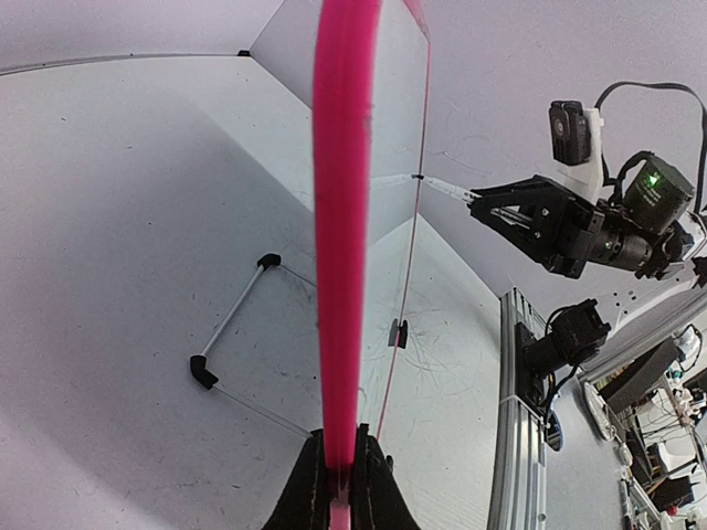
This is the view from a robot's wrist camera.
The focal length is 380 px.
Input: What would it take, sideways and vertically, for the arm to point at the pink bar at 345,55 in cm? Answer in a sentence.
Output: For a straight-on approach to the pink bar at 345,55, shift the end effector 0.0 cm left and 9.1 cm up.
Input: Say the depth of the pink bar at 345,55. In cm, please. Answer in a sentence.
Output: From the viewpoint of this photo, the pink bar at 345,55 is 3.8 cm away.
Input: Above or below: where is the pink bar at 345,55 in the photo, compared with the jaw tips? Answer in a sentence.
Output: The pink bar at 345,55 appears above the jaw tips in the photo.
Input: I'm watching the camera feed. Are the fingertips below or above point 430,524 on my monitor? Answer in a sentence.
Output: The fingertips appear above point 430,524 in the shot.
